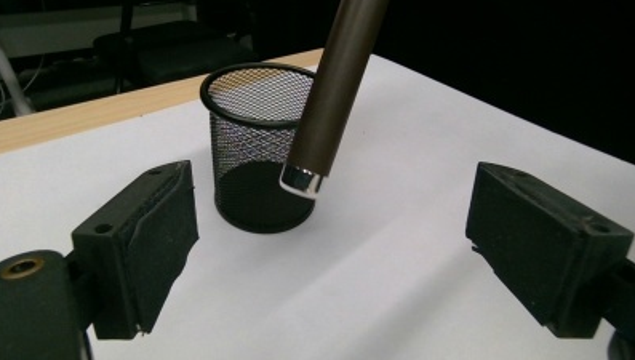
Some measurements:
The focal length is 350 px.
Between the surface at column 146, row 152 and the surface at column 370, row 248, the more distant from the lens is the surface at column 146, row 152.
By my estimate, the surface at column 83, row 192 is 10.6 inches from the camera.
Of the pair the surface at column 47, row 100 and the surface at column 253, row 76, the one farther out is the surface at column 47, row 100.
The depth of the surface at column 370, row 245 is 10.4 inches.
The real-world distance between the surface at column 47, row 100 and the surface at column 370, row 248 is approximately 69.8 inches.
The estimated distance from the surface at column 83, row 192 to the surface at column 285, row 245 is 6.6 inches.
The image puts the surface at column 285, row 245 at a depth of 10.1 inches.
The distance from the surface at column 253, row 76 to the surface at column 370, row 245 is 6.1 inches.
